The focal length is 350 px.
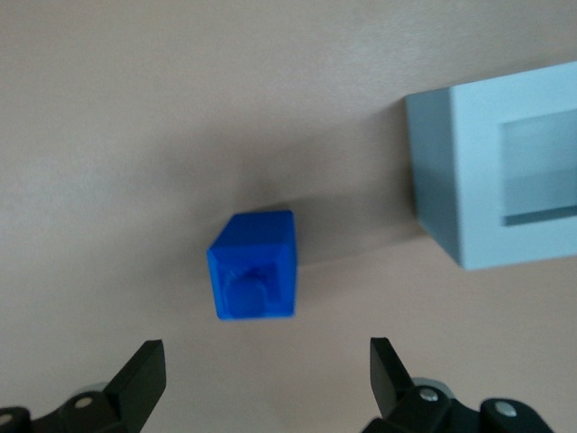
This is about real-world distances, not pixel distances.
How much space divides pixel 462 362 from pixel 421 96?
21.4 cm

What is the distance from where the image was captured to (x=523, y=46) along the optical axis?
21.4 cm

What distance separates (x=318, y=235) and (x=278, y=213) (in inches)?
1.39

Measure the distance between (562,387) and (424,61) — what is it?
0.920 feet

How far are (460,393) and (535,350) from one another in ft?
0.227

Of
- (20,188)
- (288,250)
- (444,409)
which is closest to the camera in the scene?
(444,409)

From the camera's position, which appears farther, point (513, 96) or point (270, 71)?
point (270, 71)

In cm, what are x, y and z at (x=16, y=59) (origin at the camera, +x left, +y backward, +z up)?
(18.5, -23.1, 10.6)

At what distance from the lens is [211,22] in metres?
0.219

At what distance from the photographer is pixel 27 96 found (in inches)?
9.35

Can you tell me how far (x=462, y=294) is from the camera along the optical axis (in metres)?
0.263

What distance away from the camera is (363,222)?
0.251 metres

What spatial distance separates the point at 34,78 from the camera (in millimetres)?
234

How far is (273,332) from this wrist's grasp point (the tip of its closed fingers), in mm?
132

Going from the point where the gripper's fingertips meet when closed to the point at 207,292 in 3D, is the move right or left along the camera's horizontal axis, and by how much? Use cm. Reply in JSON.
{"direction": "left", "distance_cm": 5.7}

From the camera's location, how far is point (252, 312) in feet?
0.620

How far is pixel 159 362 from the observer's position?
135 mm

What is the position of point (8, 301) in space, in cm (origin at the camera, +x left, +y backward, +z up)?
(23.6, -28.6, -7.0)

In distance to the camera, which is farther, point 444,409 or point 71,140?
point 71,140

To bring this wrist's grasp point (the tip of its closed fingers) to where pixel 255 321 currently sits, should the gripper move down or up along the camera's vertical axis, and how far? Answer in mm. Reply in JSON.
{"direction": "down", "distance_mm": 31}

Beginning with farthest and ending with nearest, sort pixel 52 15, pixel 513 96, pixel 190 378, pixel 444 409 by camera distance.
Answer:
pixel 190 378, pixel 52 15, pixel 513 96, pixel 444 409

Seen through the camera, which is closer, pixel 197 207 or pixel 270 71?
pixel 270 71

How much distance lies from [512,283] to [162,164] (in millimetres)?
272

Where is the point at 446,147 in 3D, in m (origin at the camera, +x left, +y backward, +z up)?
(-0.075, -0.168, 0.034)

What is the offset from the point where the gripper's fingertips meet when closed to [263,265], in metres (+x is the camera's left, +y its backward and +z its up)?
(0.006, -0.032, 0.027)

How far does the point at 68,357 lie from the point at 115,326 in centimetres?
5.8

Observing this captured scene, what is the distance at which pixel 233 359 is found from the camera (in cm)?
29.0
